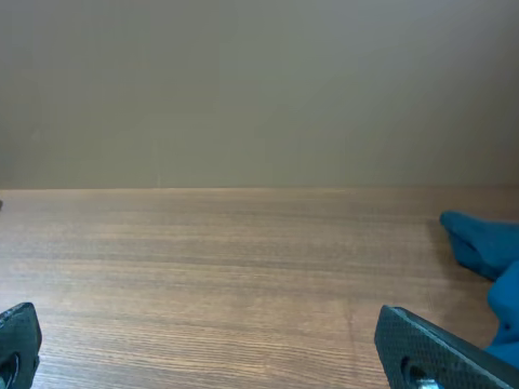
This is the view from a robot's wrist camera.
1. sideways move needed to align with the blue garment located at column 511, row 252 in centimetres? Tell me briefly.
Something like 28.5 centimetres right.
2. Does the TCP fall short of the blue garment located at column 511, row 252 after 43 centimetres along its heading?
no
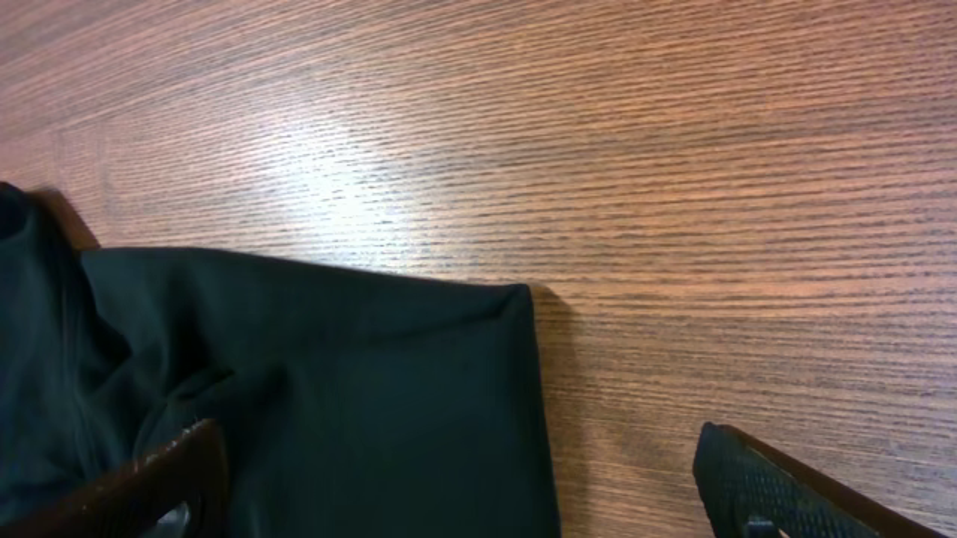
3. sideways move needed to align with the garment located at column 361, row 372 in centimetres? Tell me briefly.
Something like 4.4 centimetres left.
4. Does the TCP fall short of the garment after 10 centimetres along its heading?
no
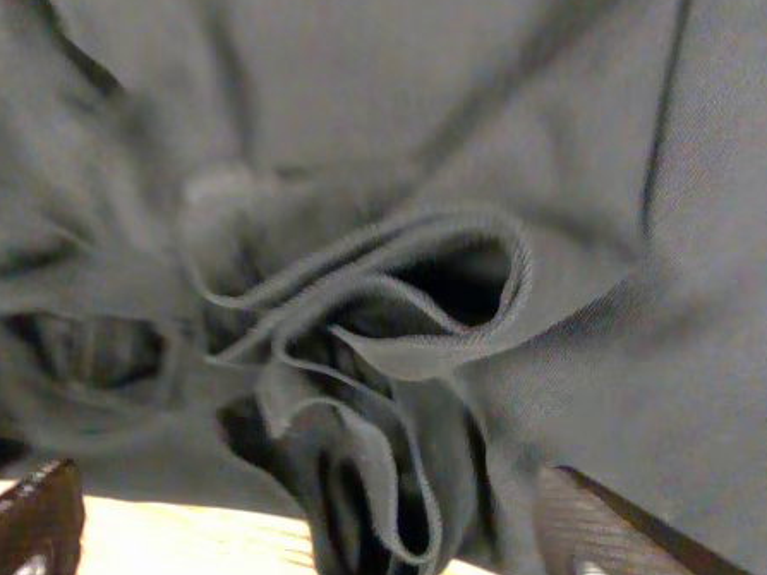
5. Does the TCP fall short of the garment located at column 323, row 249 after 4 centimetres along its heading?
yes
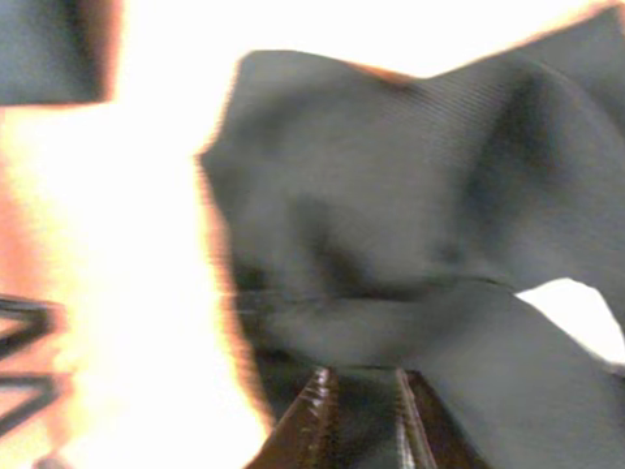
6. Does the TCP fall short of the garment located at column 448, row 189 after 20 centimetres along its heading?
no
